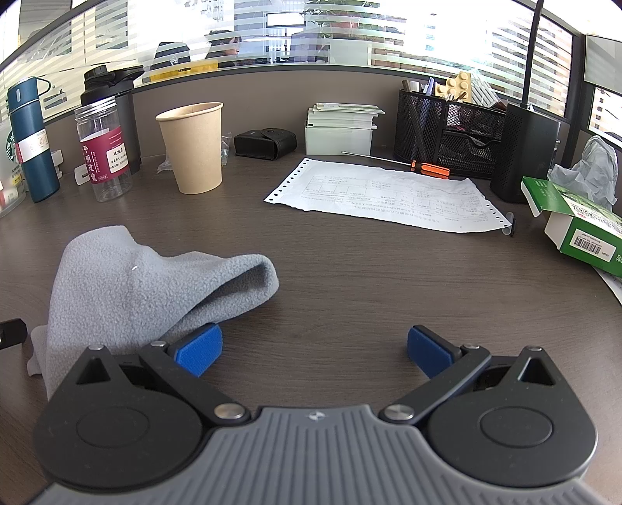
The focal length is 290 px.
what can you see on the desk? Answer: there's a grey cloth, some bottles, a paper cup, a sheet of paper, a black mesh organizer, a green and white box and a few other bits.
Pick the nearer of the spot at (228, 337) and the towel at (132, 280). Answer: The nearer one is the towel at (132, 280).
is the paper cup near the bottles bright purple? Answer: no, the paper cup is a plain tan colour.
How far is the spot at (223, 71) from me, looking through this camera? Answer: Estimated at 372 mm.
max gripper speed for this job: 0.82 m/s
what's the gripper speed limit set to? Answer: it's set to a max of 0.82 m/s.
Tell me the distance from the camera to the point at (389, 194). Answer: Around 302 mm.
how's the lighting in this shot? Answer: it's bright, with strong light coming through the windows at the back that looks washed out in places.
